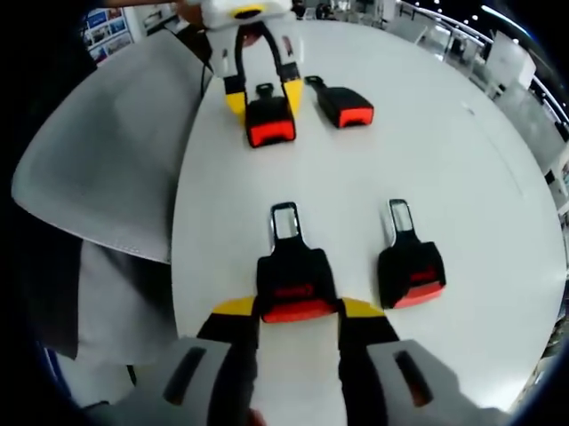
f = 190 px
Prompt: Find the distance between the spot at pixel [361, 185] and the camera.
Response: 166 millimetres.

Prompt: Find the distance between the spot at pixel [220, 203] and the camera.
Response: 166 millimetres.

Prompt: Find the distance between the spot at pixel [343, 244] and the camera.
Response: 145 millimetres.

Prompt: Find the distance between the spot at pixel [228, 214] and the camera.
Response: 161 millimetres.

Prompt: Find the distance between the spot at pixel [255, 145] and the camera.
Response: 187 millimetres.

Prompt: Find the distance between the spot at pixel [357, 293] and the camera.
Response: 128 millimetres.

